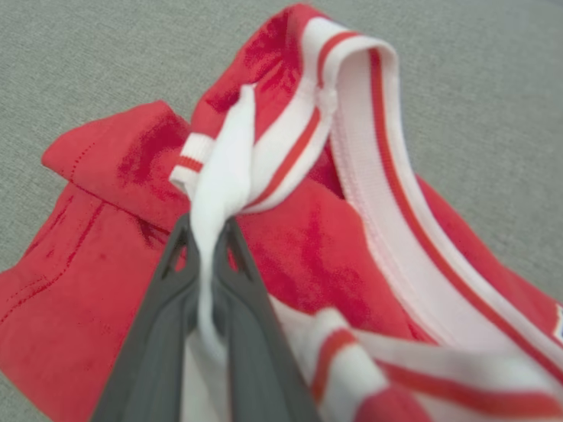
(1) How far from the camera would you say the spot at column 486, row 183 is?
Solution: Roughly 8.3 inches
(2) Does the garment at pixel column 88, row 276 sit beyond the 15 inches mark from the camera? Write 1 for yes and 0 for no.
Solution: 0
(3) When you look at this picture and think about how far things are from the camera, which would you say is nearer, the spot at column 17, row 412 or the spot at column 461, row 44?
Solution: The spot at column 17, row 412
(4) I'd like the distance from the camera to the spot at column 500, row 288.
Solution: Roughly 6.1 inches
(5) depth from camera for the spot at column 119, row 15
Solution: Roughly 9.5 inches
(6) Does the spot at column 66, row 58 lie farther from the camera than the spot at column 5, row 233? Write 1 for yes and 0 for no.
Solution: 1
